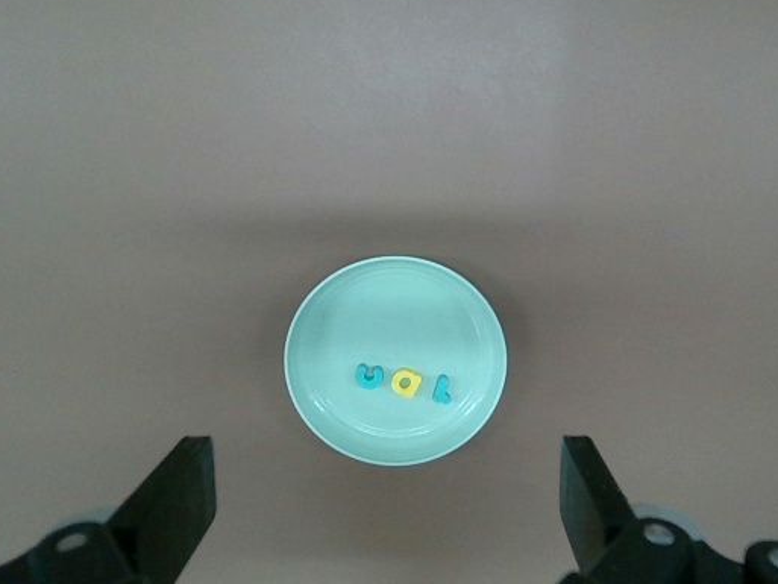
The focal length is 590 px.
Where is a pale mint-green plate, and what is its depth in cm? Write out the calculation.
Location: (393, 311)
Endpoints: (285, 361), (505, 361)
Size in the image = 505 - 285 = 220 px
True size: about 19.7 cm
Distance from the camera = focal length * true size / size in the image = 590 * 19.7 / 220 = 52.8 cm
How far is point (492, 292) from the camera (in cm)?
54.2
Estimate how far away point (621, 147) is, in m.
0.522
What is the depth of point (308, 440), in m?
0.562
